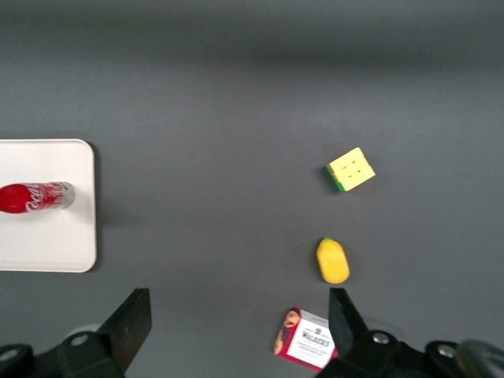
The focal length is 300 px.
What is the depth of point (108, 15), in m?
0.59
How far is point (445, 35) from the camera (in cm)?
56.0
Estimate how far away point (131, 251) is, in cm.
60.9
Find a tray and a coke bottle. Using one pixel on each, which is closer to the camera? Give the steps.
Tray: pixel (48, 240), depth ≈ 61.7 cm
Coke bottle: pixel (27, 197), depth ≈ 49.5 cm
Comparison: 49.5 < 61.7
Answer: coke bottle
